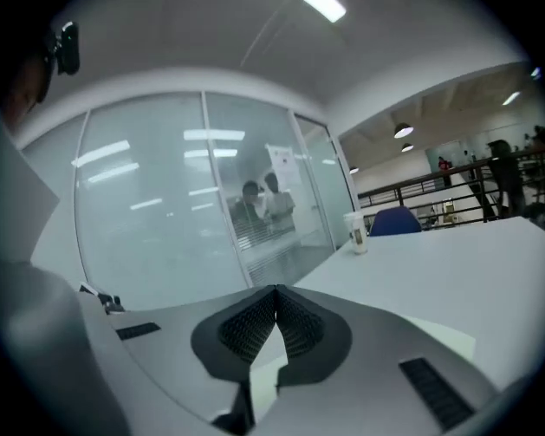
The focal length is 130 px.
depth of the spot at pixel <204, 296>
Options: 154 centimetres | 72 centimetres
72 centimetres
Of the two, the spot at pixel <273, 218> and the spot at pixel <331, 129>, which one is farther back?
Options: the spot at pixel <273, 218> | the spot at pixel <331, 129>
the spot at pixel <331, 129>
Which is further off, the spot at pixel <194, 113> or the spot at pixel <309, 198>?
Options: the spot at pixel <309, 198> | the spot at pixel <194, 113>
the spot at pixel <309, 198>
